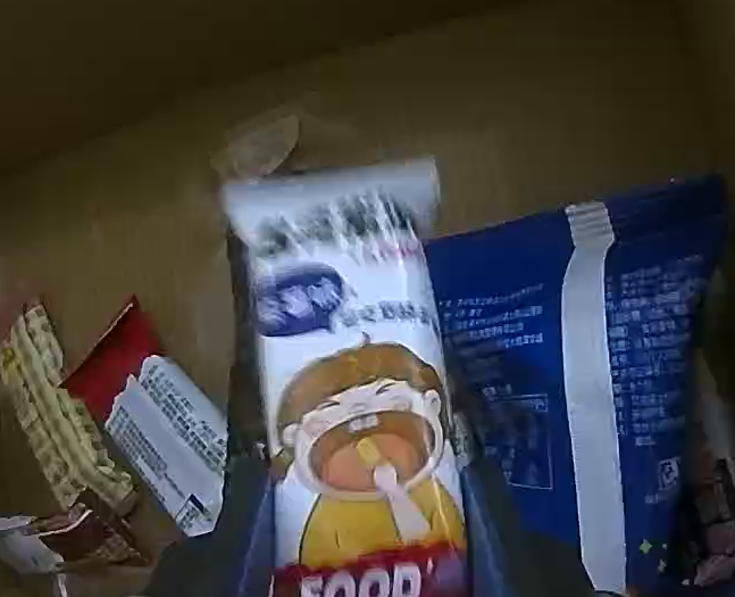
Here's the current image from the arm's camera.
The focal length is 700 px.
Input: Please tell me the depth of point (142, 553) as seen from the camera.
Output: 20.9 centimetres.
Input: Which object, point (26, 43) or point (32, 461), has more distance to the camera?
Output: Point (32, 461).
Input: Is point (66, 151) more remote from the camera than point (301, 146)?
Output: Yes.
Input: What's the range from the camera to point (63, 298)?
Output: 24.7 centimetres.
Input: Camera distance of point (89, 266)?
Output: 24.2 centimetres.
